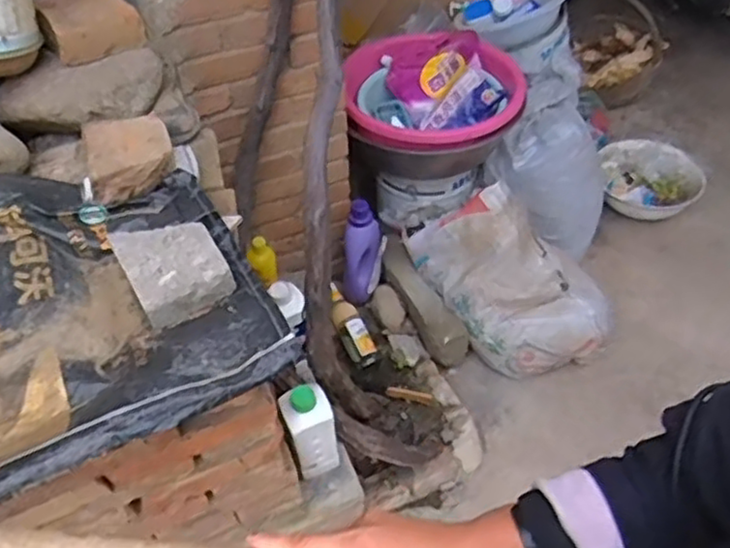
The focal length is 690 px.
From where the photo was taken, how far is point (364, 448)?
52.10 inches

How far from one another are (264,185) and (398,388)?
22.91 inches

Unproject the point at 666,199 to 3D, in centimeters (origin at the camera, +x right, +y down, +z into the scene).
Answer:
(95.8, -23.5, 219.9)

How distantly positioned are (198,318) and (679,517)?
587 mm

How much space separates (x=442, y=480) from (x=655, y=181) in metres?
1.267

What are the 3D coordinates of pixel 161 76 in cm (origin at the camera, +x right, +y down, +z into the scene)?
(-33.3, -32.2, 113.2)

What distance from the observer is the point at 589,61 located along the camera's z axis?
2.661 m

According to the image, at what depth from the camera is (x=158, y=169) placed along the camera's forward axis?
96.0 centimetres

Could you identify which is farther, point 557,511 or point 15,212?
point 15,212

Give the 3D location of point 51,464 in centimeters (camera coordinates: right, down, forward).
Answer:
(-31.1, 18.9, 68.8)

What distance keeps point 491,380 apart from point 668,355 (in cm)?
65.5

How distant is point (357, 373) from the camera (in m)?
1.734

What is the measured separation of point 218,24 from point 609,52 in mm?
1882

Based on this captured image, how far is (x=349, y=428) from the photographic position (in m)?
1.315

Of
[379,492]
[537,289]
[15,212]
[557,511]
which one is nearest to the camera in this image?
[557,511]

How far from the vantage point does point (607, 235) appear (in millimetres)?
2137

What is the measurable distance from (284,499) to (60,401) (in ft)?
1.730

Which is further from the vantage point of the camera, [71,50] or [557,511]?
[71,50]

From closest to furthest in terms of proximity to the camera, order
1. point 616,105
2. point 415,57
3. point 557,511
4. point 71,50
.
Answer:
1. point 557,511
2. point 71,50
3. point 415,57
4. point 616,105

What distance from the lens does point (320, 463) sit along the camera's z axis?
125.6 cm

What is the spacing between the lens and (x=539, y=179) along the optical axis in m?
1.791

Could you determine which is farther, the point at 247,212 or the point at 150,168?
the point at 247,212

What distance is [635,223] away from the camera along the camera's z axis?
2148 millimetres
